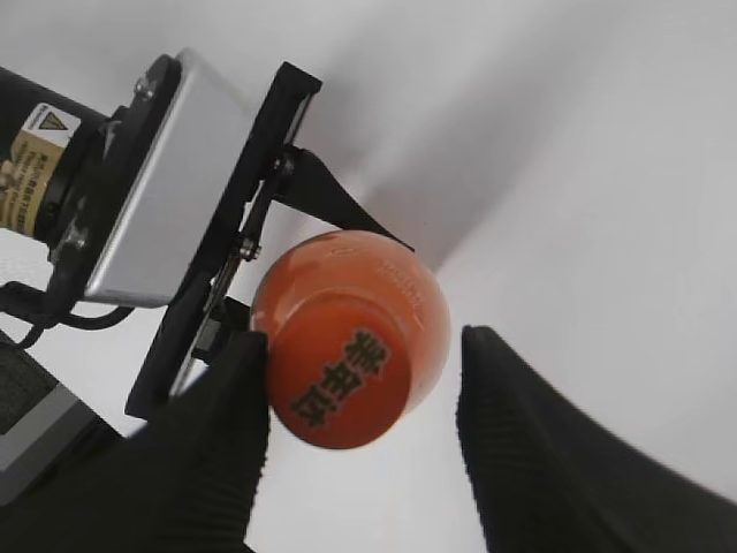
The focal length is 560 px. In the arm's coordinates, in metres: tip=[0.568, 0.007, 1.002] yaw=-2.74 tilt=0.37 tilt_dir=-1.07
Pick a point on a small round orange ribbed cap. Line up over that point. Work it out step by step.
Small round orange ribbed cap: pixel (348, 339)
Spot straight below the gripper: (365, 373)
Offset right in the picture ≈ -0.004 m
Offset up in the picture ≈ 0.009 m
Picture right, in the arm's axes = (cos(yaw), sin(yaw)) = (cos(-2.74), sin(-2.74)) = (-0.920, -0.391)
Picture up, in the arm's axes = (-sin(yaw), cos(yaw)) = (0.391, -0.920)
Move = offset right × picture right + offset up × picture up = -0.004 × (-0.920, -0.391) + 0.009 × (0.391, -0.920) = (0.007, -0.007) m
New position = tip + move = (0.568, 0.007) + (0.007, -0.007) = (0.575, 0.000) m
Length of the move = √(0.007² + (-0.007)²) = 0.010 m
Already lined up (within 0.02 m)? 0.010 < 0.02, so yes
